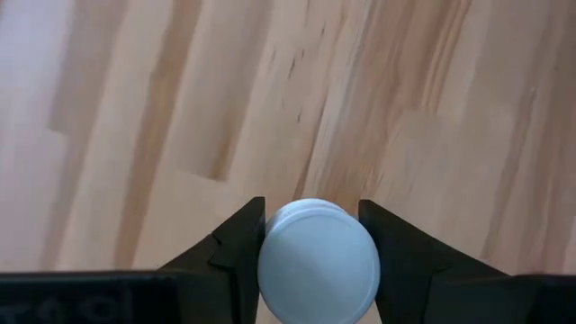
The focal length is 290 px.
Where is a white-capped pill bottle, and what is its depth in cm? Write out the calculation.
Location: (319, 262)
Endpoints: (258, 261), (379, 261)
Size in pixels = 379 − 258 = 121 px
True size ≈ 3.5 cm
Depth = focal length × true size / size in pixels = 290 × 3.5 / 121 = 8.4 cm
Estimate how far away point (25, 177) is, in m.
0.174
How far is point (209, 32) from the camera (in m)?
0.181
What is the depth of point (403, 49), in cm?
18.5
